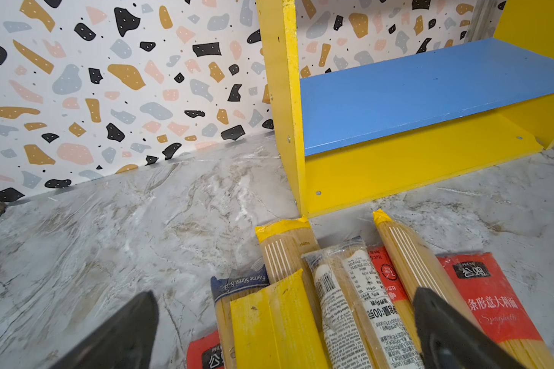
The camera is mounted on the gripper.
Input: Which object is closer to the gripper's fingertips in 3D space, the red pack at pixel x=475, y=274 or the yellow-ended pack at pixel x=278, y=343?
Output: The yellow-ended pack.
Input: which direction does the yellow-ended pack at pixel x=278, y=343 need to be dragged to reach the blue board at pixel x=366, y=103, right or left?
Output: Right.
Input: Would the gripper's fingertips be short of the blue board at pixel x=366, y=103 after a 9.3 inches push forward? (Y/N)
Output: Y.
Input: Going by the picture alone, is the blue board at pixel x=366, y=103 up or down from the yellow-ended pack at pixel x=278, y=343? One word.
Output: Up.
